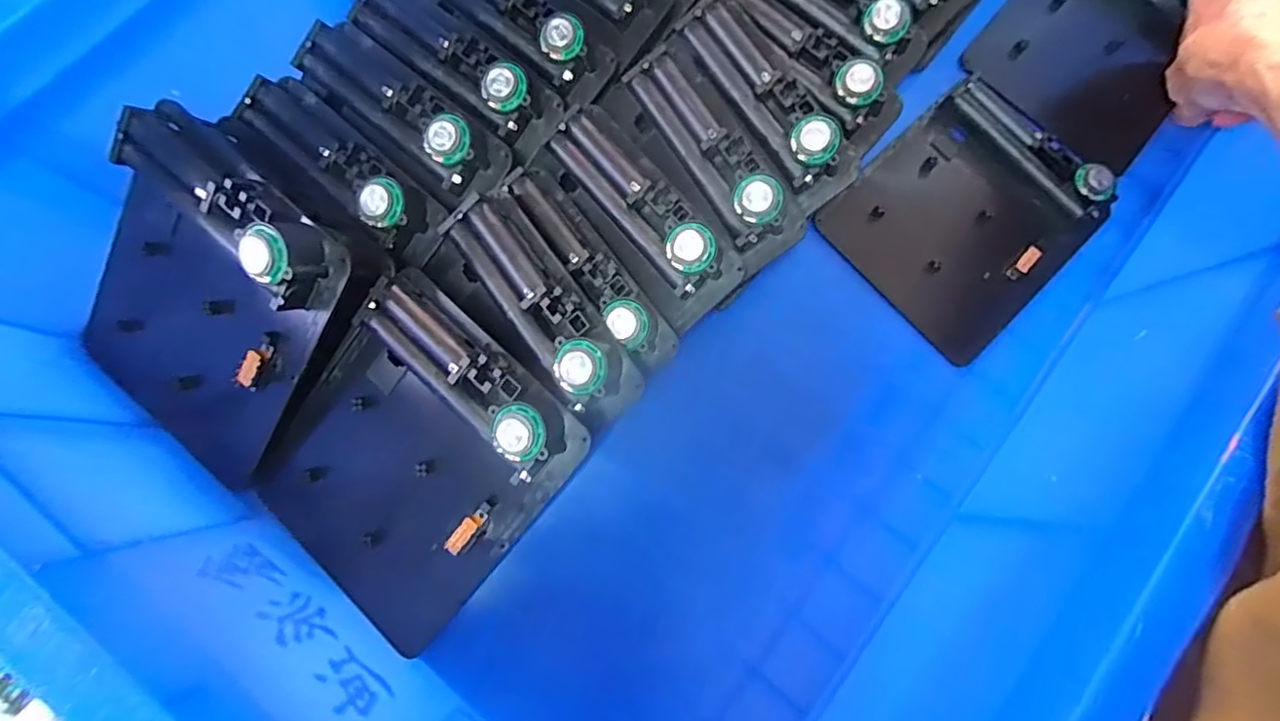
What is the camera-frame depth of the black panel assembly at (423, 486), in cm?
24.1
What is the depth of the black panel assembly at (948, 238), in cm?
30.6
